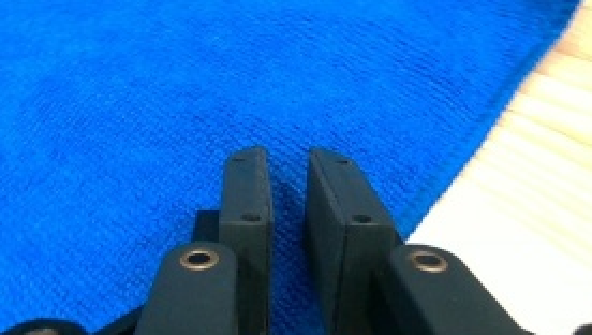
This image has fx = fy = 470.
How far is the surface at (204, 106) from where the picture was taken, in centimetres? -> 12.2 centimetres or so.
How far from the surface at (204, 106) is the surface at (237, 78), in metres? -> 0.013 metres
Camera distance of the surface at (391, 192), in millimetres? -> 105 millimetres, roughly.
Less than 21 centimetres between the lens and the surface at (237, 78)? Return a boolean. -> True
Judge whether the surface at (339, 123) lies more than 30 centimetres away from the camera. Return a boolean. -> False
